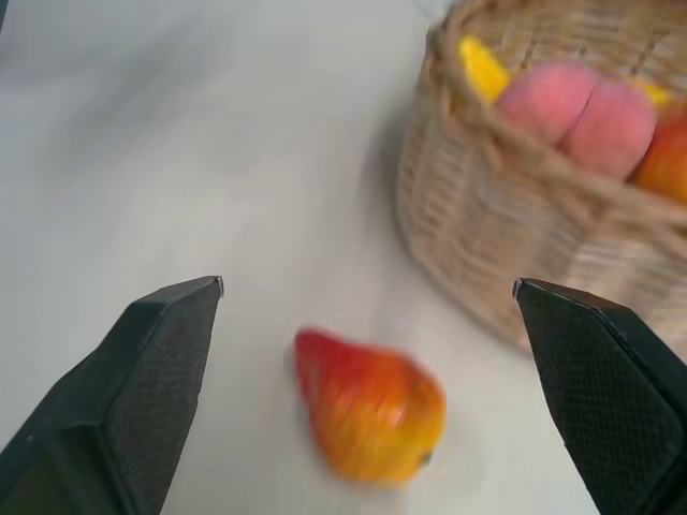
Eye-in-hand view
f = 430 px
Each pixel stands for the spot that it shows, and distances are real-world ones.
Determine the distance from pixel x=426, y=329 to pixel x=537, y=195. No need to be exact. About 9 cm, straight-line.
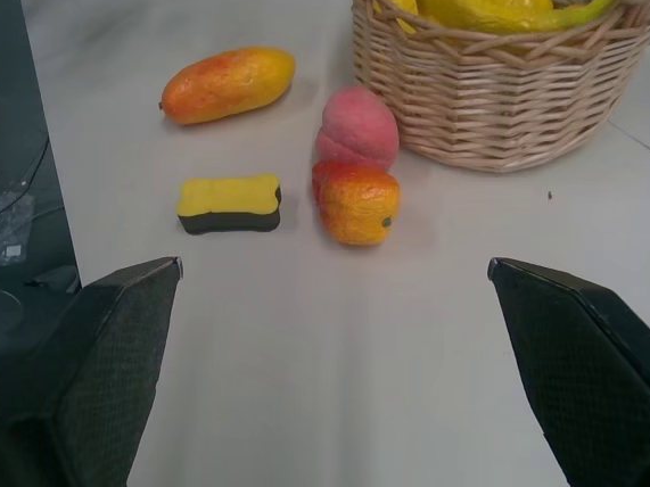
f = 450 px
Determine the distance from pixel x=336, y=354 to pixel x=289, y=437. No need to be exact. About 5 cm, straight-line.
